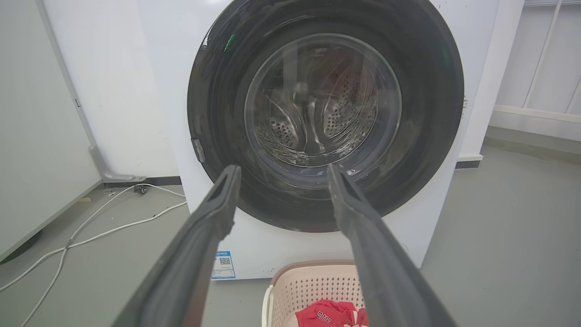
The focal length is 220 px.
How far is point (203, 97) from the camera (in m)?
0.38
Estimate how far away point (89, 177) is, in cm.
104.5
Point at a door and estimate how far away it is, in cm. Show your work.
Pixel: (218, 113)
Endpoints: (188, 116), (459, 116)
Apparent size = 459 − 188 = 271 px
Physical size ≈ 48.6 cm
Depth = focal length × physical size / apparent size = 220 × 48.6 / 271 = 39.5 cm
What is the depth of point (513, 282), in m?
0.60
